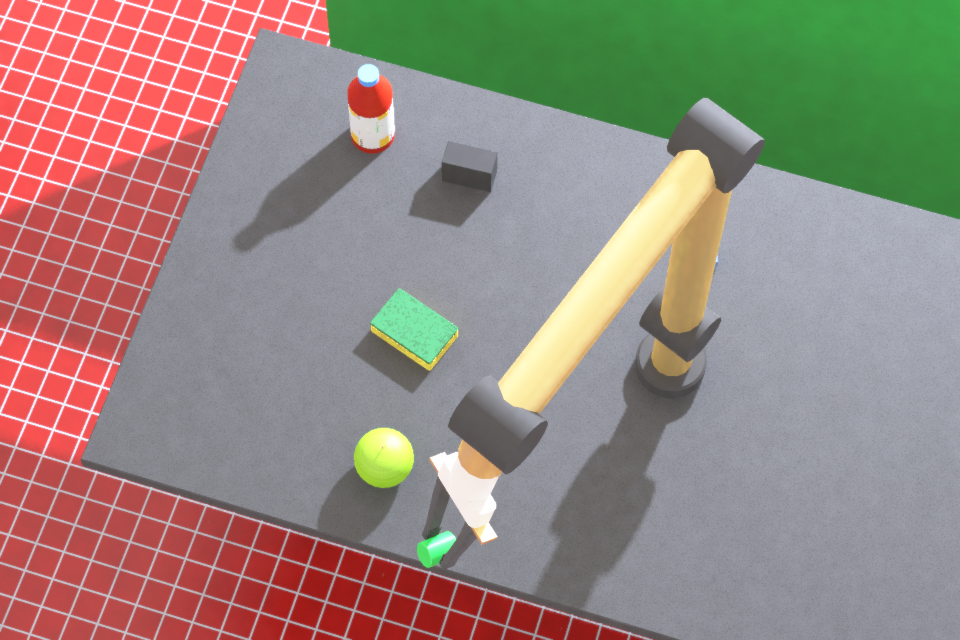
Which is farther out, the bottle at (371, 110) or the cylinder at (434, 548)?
The bottle.
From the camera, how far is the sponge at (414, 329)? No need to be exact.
3.1 m.
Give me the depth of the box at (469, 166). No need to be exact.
3.2 m.
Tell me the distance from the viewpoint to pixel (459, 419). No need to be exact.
2.4 m.
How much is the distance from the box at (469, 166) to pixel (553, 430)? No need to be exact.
0.4 m.
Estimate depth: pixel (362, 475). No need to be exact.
3.0 m.
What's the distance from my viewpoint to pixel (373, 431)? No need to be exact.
3.0 m.
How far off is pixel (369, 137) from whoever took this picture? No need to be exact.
3.2 m.
